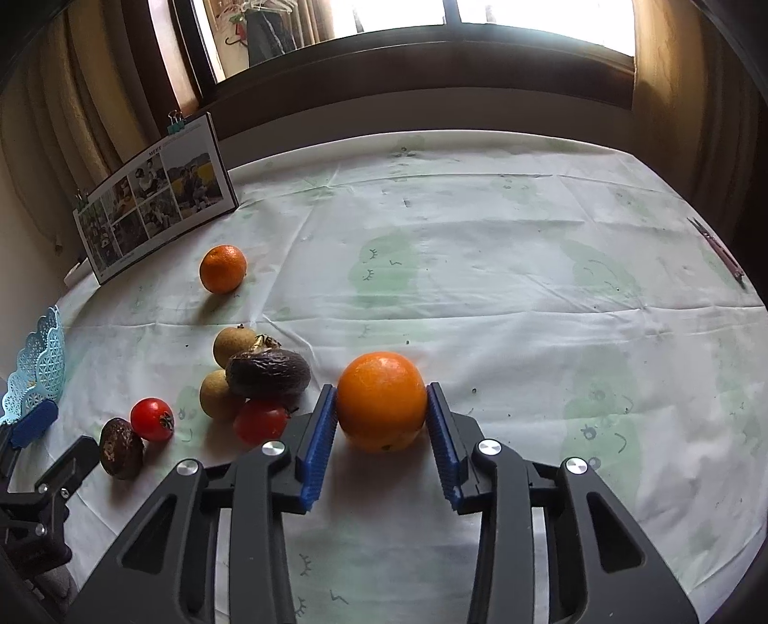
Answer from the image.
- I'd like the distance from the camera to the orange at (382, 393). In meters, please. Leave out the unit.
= 0.105
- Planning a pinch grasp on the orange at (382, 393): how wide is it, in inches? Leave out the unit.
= 1.4
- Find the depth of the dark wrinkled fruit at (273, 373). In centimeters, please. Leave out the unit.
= 11.8
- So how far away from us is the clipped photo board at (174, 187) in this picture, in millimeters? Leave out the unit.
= 294
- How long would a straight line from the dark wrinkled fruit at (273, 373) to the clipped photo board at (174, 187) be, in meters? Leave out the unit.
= 0.349
